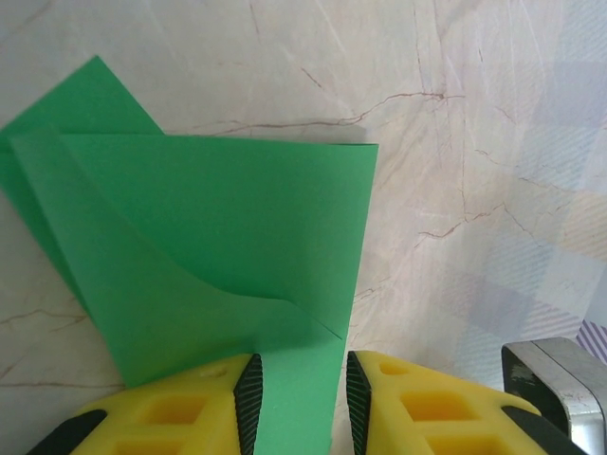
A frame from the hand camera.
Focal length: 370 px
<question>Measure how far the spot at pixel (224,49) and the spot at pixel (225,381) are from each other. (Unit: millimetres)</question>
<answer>61 millimeters</answer>
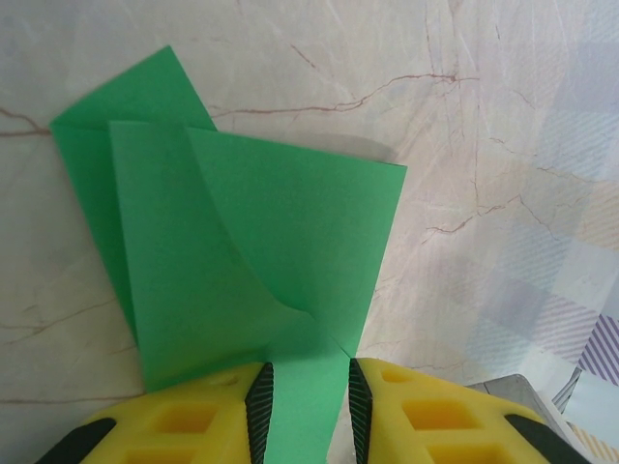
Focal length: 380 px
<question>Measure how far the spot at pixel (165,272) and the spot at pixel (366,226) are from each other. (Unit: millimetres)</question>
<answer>51 millimeters</answer>
